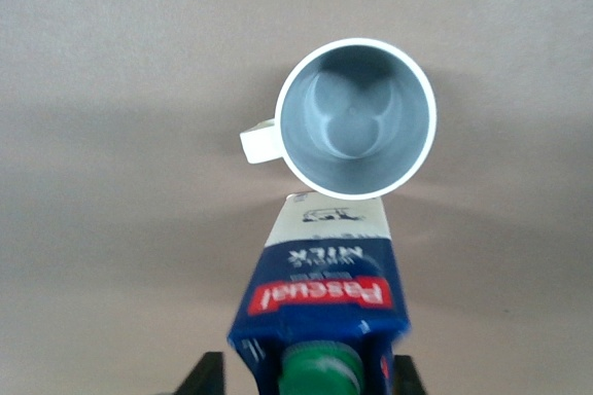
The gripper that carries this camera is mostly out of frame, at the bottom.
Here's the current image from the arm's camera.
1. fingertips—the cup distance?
About 196 mm.
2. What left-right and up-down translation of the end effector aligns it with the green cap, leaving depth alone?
7 mm right; 14 mm up.
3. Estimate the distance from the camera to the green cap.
About 136 mm.
